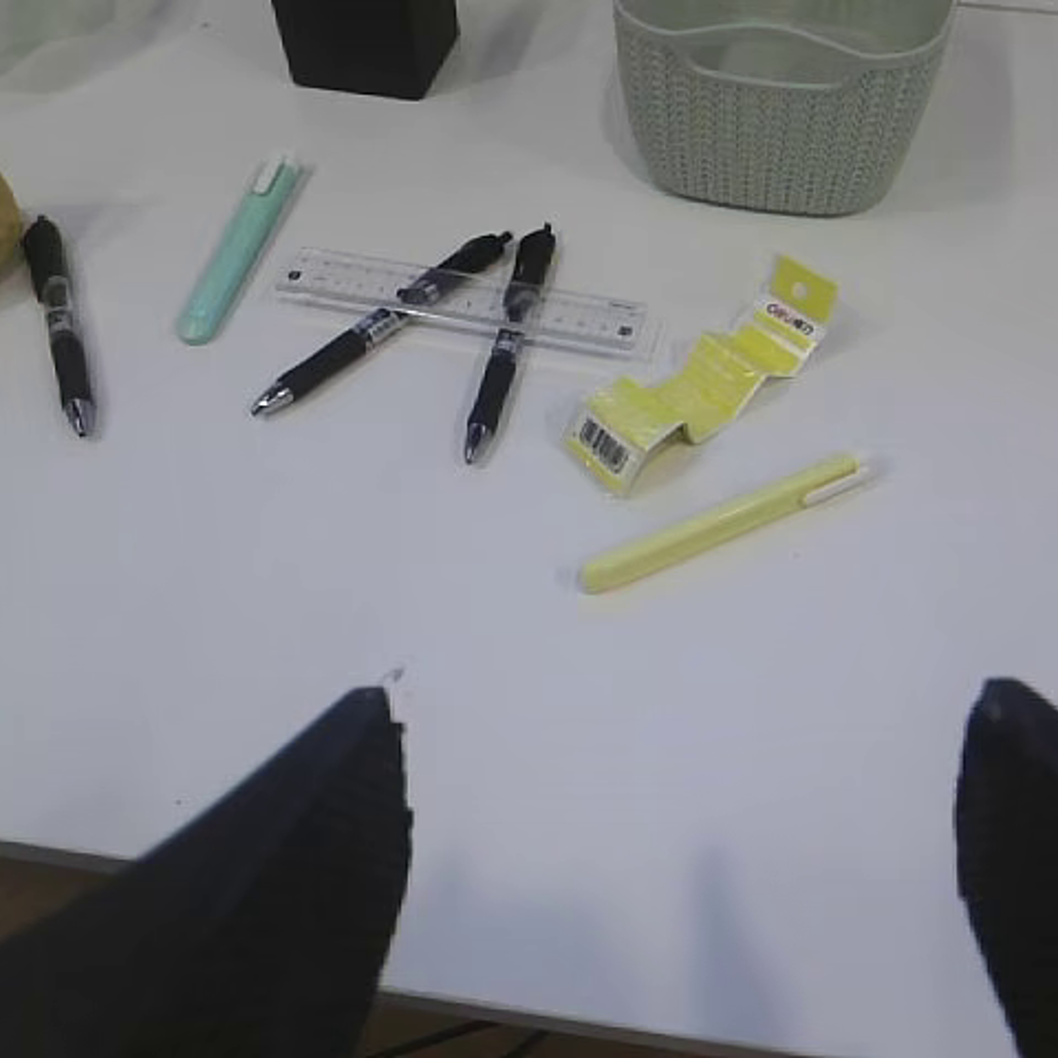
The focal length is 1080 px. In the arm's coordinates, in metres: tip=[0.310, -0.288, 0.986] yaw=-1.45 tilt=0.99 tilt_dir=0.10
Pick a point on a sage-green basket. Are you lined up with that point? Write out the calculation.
Sage-green basket: at (768, 104)
Going straight down, the gripper lands at: (642, 997)
Gap right in the image: about 0.054 m
Gap up in the image: about 0.351 m
Image right, in the arm's axes = (cos(yaw), sin(yaw)) = (cos(-1.45), sin(-1.45)) = (0.121, -0.993)
Image up, in the arm's axes = (-sin(yaw), cos(yaw)) = (0.993, 0.121)
Move = gap right * image right + gap up * image up = 0.054 * (0.121, -0.993) + 0.351 * (0.993, 0.121) = (0.355, -0.011) m
New position = tip + move = (0.310, -0.288) + (0.355, -0.011) = (0.665, -0.299) m
Distance to move = sqrt(0.355^2 + (-0.011)^2) = 0.355 m
Lined up (within 0.02 m)? 0.355 >= 0.02, so no
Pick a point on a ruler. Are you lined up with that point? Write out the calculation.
Ruler: at (591, 325)
Going straight down, the gripper lands at: (642, 997)
Gap right in the image: about -0.021 m
Gap up in the image: about 0.263 m
Image right, in the arm's axes = (cos(yaw), sin(yaw)) = (cos(-1.45), sin(-1.45)) = (0.121, -0.993)
Image up, in the arm's axes = (-sin(yaw), cos(yaw)) = (0.993, 0.121)
Move = gap right * image right + gap up * image up = -0.021 * (0.121, -0.993) + 0.263 * (0.993, 0.121) = (0.259, 0.053) m
New position = tip + move = (0.310, -0.288) + (0.259, 0.053) = (0.569, -0.235) m
Distance to move = sqrt(0.259^2 + 0.053^2) = 0.264 m
Lined up (within 0.02 m)? 0.264 >= 0.02, so no
